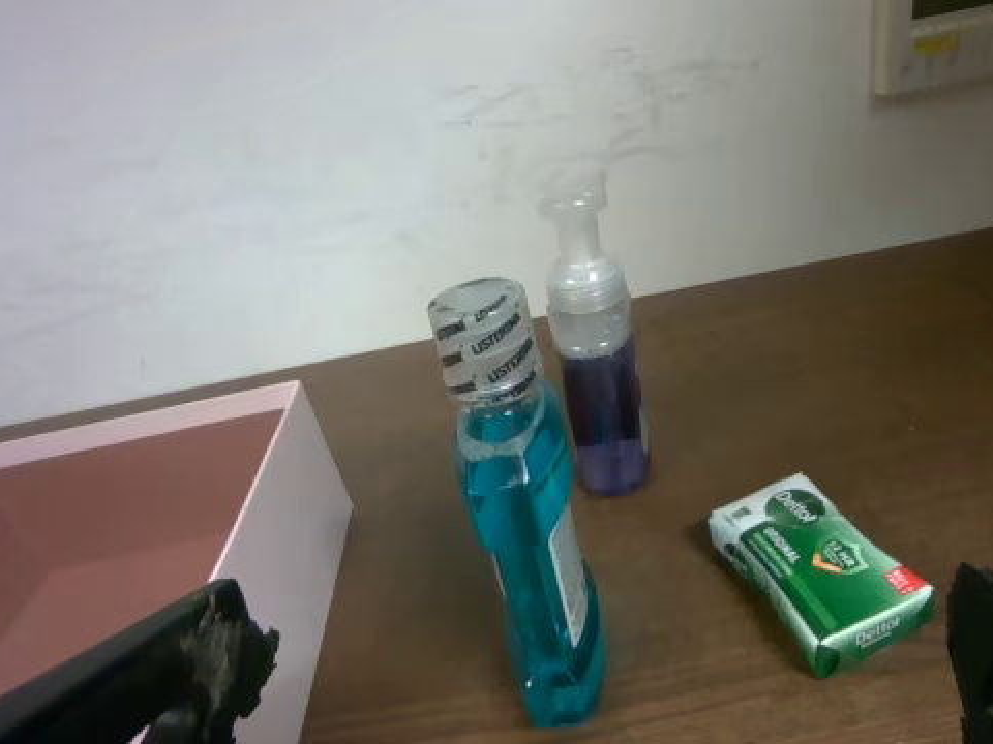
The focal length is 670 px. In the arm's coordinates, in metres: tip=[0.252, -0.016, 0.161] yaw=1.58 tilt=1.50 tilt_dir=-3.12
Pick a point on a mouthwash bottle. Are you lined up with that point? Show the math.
Mouthwash bottle: at (516, 461)
Spot straight below the gripper: below the picture
Gap right in the picture ≈ -0.026 m
Gap up in the picture ≈ 0.106 m
Picture right, in the arm's axes = (cos(yaw), sin(yaw)) = (cos(1.58), sin(1.58)) = (-0.009, 1.000)
Picture up, in the arm's axes = (-sin(yaw), cos(yaw)) = (-1.000, -0.009)
Move = gap right × picture right + gap up × picture up = -0.026 × (-0.009, 1.000) + 0.106 × (-1.000, -0.009) = (-0.106, -0.027) m
Goal = tip + move = (0.252, -0.016) + (-0.106, -0.027) = (0.146, -0.043) m
Distance to move = √((-0.106)² + (-0.027)²) = 0.109 m
Lined up (within 0.02 m)? 0.109 ≥ 0.02, so no
